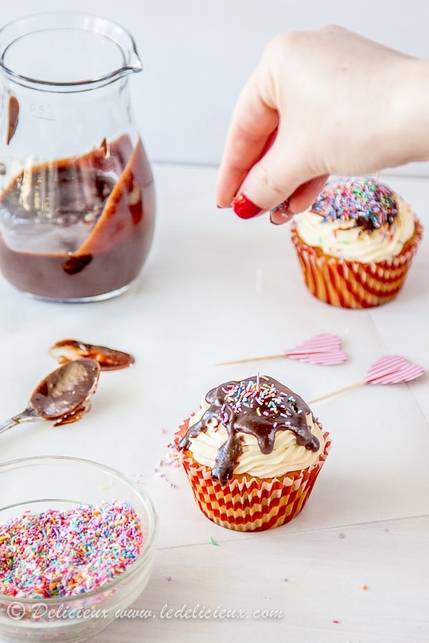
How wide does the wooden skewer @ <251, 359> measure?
A grasp on the wooden skewer @ <251, 359> requires a jaw opening of about 0.2 cm.

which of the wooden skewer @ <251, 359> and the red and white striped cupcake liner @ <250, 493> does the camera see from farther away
Out of the wooden skewer @ <251, 359> and the red and white striped cupcake liner @ <250, 493>, the one further from the camera is the wooden skewer.

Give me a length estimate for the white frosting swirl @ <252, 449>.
The longest side of the white frosting swirl @ <252, 449> is approximately 6.0 cm.

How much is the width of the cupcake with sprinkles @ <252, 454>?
The estimated width of the cupcake with sprinkles @ <252, 454> is 7.0 cm.

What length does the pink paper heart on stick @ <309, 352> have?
At its longest, the pink paper heart on stick @ <309, 352> measures roughly 7.2 cm.

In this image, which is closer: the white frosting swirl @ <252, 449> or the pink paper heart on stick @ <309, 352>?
Checking the white frosting swirl @ <252, 449> against the pink paper heart on stick @ <309, 352>, the one with less depth is the white frosting swirl.

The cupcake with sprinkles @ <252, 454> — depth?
The z-distance from the camera to the cupcake with sprinkles @ <252, 454> is 59.4 cm.

